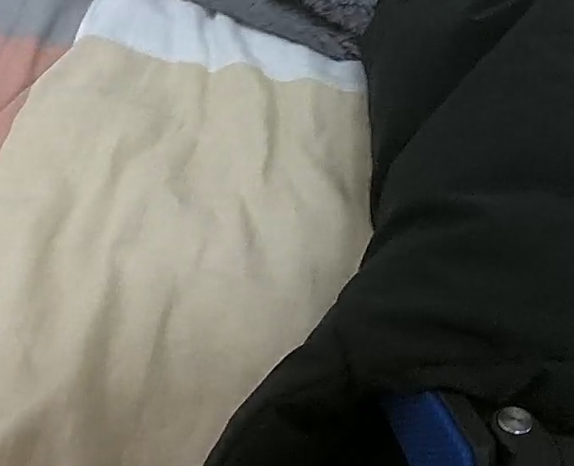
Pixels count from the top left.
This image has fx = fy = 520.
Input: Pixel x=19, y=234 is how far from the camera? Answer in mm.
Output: The camera is 191mm from pixel x=19, y=234.
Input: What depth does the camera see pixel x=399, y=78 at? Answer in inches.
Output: Somewhere near 7.2in.
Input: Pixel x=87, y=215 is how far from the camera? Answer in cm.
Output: Around 20.1cm.
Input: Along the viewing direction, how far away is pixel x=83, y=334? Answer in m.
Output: Its depth is about 0.172m.
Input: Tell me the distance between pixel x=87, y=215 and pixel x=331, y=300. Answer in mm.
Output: They're about 102mm apart.
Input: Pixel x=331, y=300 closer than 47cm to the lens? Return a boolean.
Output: True
